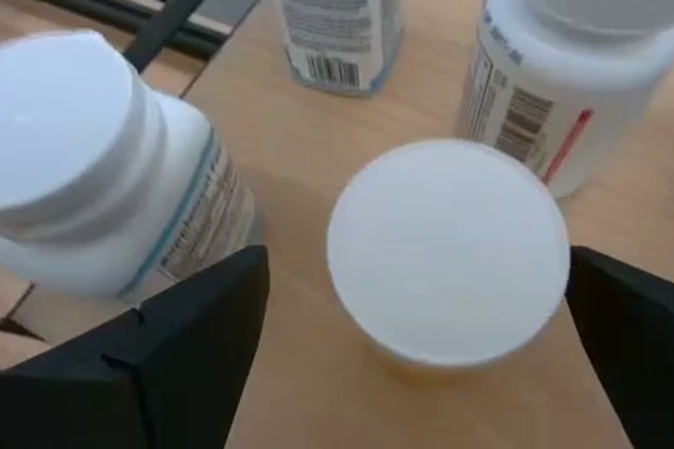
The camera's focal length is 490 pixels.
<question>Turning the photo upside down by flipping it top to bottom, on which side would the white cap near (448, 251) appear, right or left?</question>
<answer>right</answer>
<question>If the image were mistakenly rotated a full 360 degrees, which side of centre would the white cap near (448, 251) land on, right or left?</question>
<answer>right</answer>
